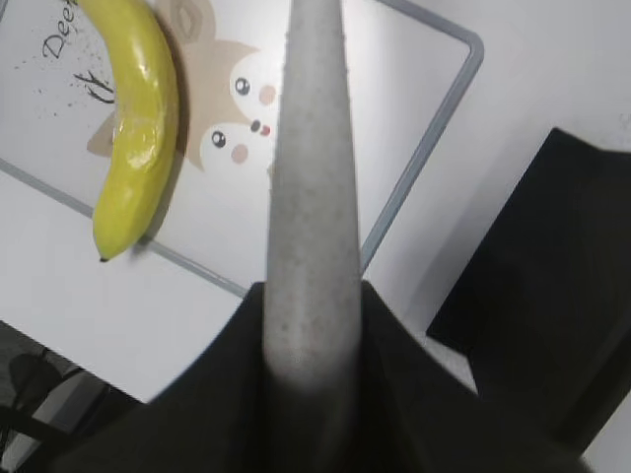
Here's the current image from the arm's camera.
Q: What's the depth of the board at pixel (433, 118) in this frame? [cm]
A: approximately 29.7 cm
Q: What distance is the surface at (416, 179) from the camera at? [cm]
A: approximately 31.1 cm
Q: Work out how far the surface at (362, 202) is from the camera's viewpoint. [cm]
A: approximately 31.4 cm
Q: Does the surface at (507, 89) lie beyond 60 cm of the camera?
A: no
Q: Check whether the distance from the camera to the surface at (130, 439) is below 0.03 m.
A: no
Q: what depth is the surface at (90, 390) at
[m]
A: approximately 0.716 m
